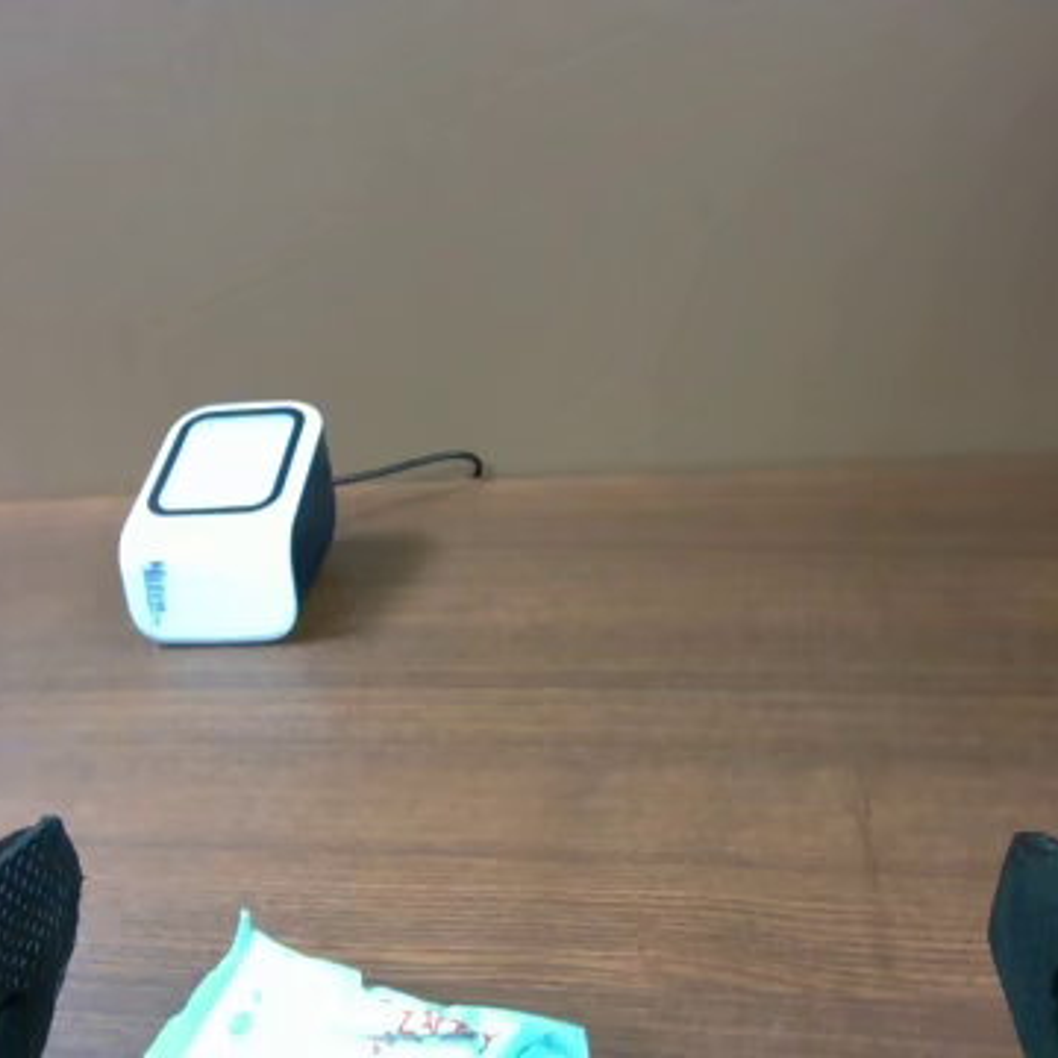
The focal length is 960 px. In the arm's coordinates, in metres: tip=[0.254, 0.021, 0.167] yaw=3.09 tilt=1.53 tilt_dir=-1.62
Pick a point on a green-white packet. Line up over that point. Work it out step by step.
Green-white packet: at (280, 1003)
Where the gripper would land: below the image
Error right in the image ~ -0.082 m
Error up in the image ~ 0.102 m
Image right, in the arm's axes = (cos(yaw), sin(yaw)) = (cos(3.09), sin(3.09)) = (-0.999, 0.052)
Image up, in the arm's axes = (-sin(yaw), cos(yaw)) = (-0.052, -0.999)
Move = error right * image right + error up * image up = -0.082 * (-0.999, 0.052) + 0.102 * (-0.052, -0.999) = (0.077, -0.106) m
Target = tip + move = (0.254, 0.021) + (0.077, -0.106) = (0.331, -0.085) m
Length of the move = sqrt(0.077**2 + (-0.106)**2) = 0.131 m
Already lined up (within 0.02 m)? 0.131 >= 0.02, so no
